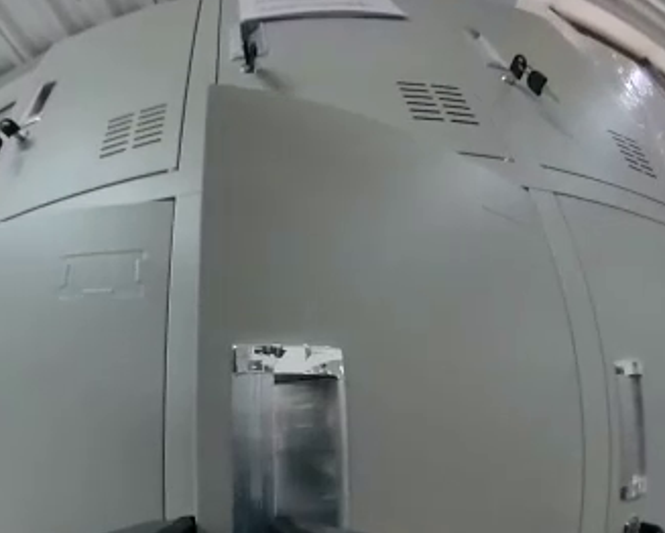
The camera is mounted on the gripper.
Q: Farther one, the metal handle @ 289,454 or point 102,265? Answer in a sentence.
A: As for the metal handle @ 289,454 and point 102,265, the farther away is point 102,265.
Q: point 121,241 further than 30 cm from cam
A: Nope
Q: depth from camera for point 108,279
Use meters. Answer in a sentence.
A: From where the picture was taken, point 108,279 is about 0.184 m away.
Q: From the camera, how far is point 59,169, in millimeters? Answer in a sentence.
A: Seen from the camera, point 59,169 lies at a depth of 243 mm.
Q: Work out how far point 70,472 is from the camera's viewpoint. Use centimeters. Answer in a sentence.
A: Looking through the camera, point 70,472 is about 11.5 cm away.
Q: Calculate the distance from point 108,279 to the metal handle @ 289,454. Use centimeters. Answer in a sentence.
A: The estimated distance from the metal handle @ 289,454 to point 108,279 is 18.1 cm.
